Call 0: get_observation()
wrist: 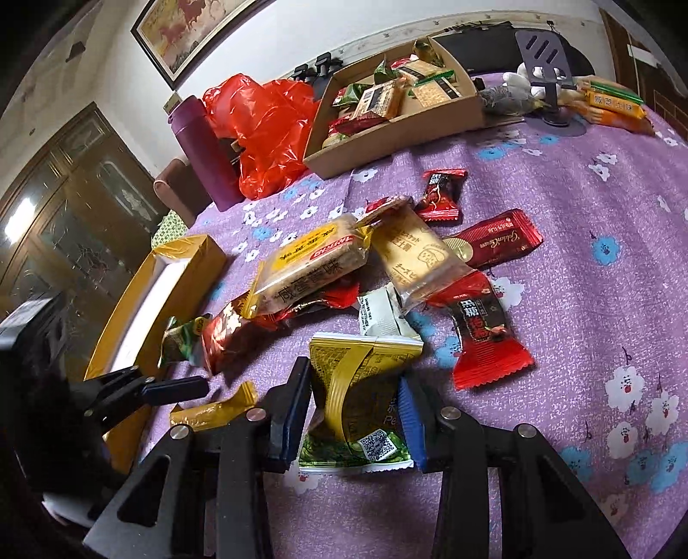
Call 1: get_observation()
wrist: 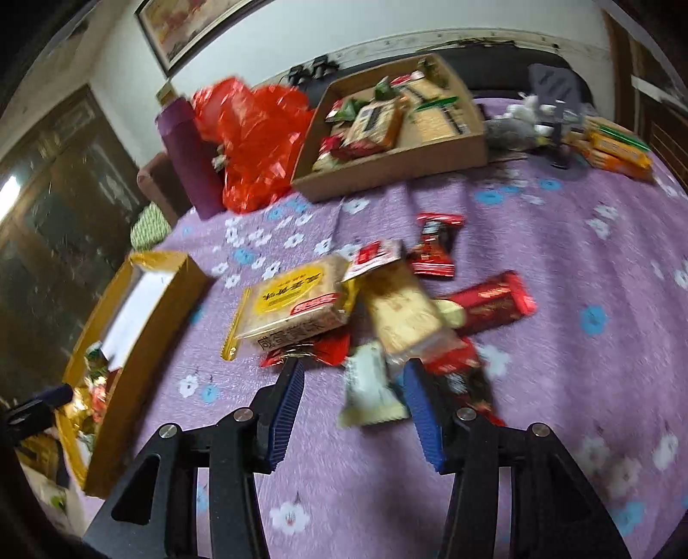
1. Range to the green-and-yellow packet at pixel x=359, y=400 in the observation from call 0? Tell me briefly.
About 100 millimeters from the camera.
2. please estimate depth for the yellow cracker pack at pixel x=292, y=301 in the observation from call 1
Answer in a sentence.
It's about 168 millimeters away.
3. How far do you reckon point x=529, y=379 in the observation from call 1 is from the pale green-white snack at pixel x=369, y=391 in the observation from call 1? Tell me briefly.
About 88 millimeters apart.
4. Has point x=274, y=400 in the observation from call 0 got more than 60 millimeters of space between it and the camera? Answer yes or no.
yes
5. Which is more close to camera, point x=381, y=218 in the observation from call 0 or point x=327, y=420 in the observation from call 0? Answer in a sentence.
Point x=327, y=420 in the observation from call 0 sits closer.
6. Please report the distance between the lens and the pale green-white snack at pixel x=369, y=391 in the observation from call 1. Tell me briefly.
Approximately 130 millimeters.
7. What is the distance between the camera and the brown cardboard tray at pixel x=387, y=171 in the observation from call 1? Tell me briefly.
Maybe 231 millimeters.
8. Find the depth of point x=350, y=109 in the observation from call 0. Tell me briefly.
Depth: 336 millimeters.
